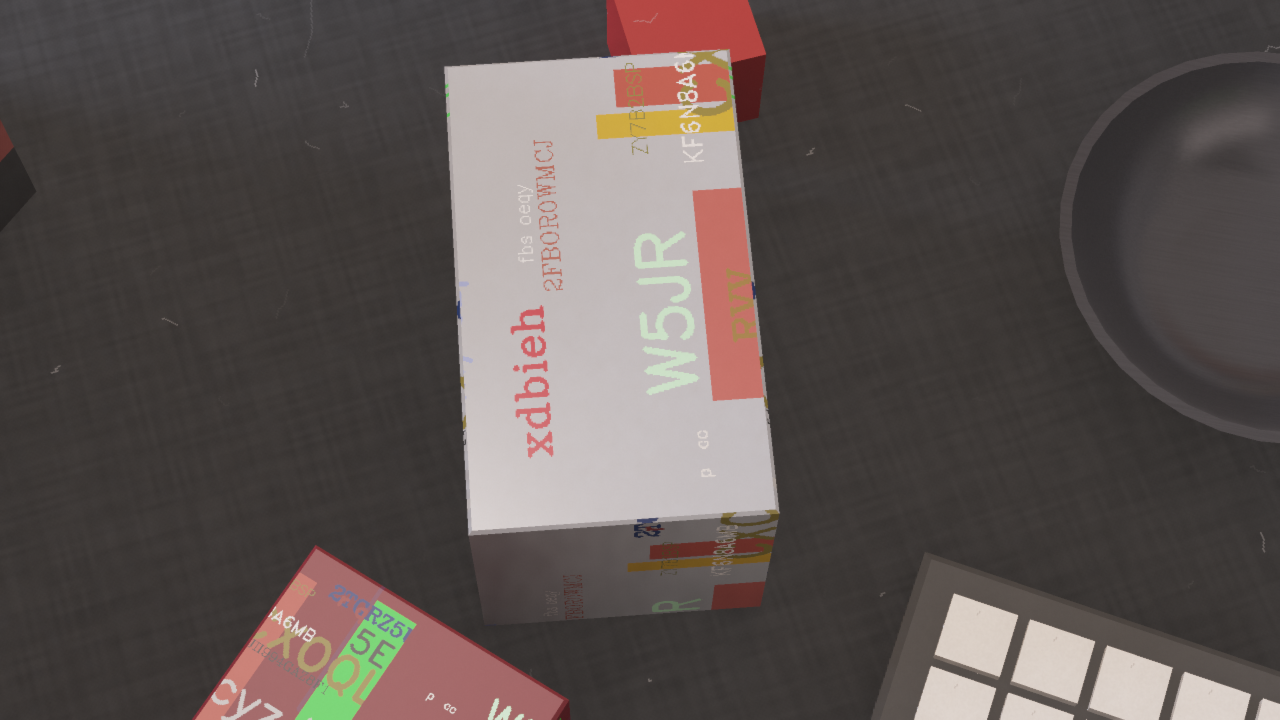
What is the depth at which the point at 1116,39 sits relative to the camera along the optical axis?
0.629m

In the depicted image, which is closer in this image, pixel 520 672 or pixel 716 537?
pixel 520 672

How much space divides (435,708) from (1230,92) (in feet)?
0.916

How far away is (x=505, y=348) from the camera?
514 mm

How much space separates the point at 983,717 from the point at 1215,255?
0.145m

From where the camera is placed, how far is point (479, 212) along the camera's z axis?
527 millimetres

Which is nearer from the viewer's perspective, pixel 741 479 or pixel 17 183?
pixel 741 479

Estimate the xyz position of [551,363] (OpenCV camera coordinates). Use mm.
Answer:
(-20, 1, 512)

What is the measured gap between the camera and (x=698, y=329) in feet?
1.693

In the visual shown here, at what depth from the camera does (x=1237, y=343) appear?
589mm

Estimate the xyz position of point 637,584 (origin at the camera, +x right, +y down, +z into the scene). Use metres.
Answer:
(-0.001, 0.053, 0.539)

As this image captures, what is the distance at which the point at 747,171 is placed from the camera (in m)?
0.612

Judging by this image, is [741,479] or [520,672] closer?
[520,672]

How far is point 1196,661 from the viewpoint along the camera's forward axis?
54.6cm

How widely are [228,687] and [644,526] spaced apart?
98 mm

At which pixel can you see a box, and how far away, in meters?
[608, 338], 0.515 meters

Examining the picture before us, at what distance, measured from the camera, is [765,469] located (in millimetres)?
503

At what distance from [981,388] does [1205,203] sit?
0.264 ft
